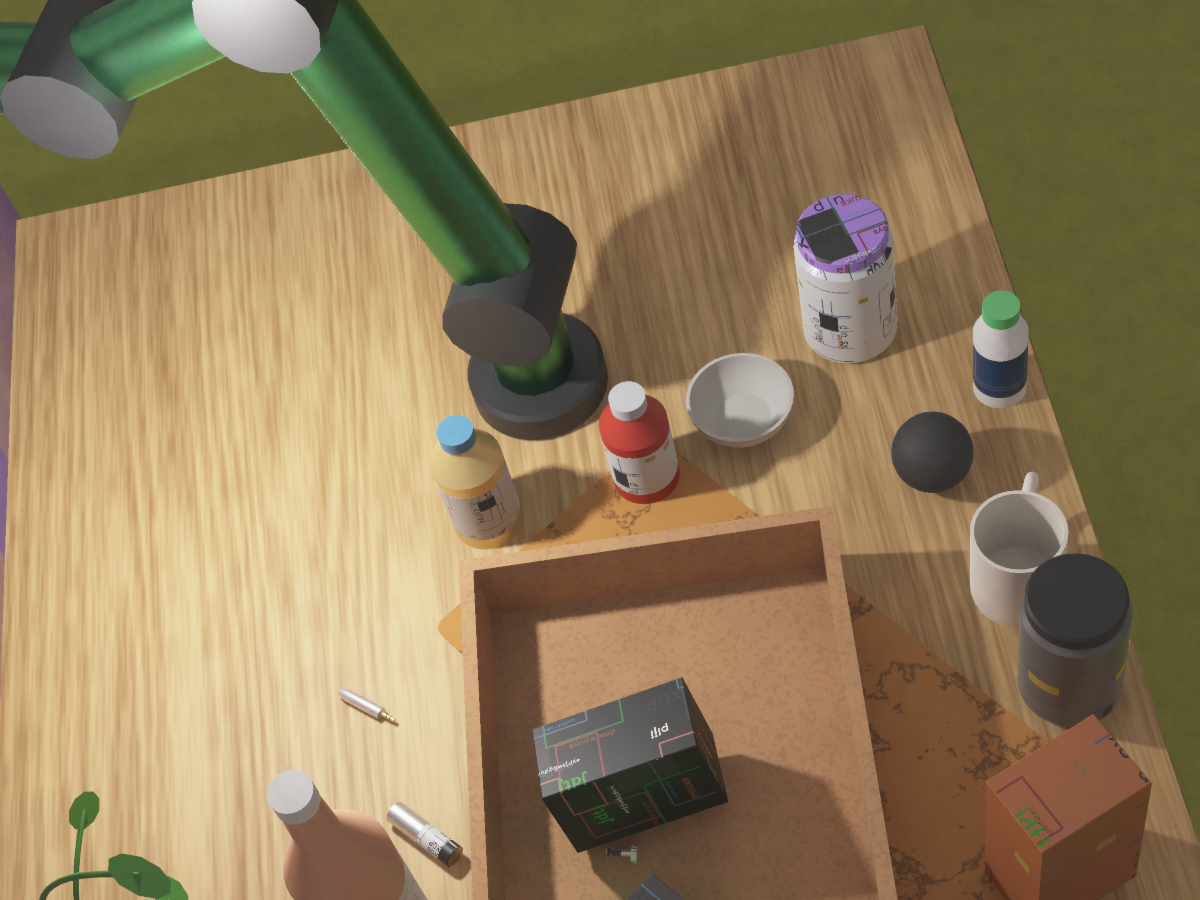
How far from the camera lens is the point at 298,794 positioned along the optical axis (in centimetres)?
126.7

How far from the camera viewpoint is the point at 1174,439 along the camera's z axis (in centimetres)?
243.4

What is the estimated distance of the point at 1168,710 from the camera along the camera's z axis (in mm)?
2242

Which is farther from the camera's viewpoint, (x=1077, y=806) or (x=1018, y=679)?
(x=1018, y=679)

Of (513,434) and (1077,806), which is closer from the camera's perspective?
(1077,806)

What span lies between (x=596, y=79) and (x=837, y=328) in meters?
1.299

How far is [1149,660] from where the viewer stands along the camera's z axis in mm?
2279

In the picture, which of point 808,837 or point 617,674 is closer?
point 808,837

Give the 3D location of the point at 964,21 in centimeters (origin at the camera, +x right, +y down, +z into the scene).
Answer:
(51.8, -60.9, 286.7)

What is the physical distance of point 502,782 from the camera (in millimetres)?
1579

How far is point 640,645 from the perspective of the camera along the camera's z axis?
162.8 cm

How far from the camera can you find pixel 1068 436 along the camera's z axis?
2459 millimetres

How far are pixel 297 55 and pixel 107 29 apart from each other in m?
0.169

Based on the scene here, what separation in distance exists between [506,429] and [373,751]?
311 mm

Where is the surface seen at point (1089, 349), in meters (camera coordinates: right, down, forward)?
(0.613, -0.126, 2.525)

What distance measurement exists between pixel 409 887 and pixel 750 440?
0.496 m

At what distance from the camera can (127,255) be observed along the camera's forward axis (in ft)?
6.421
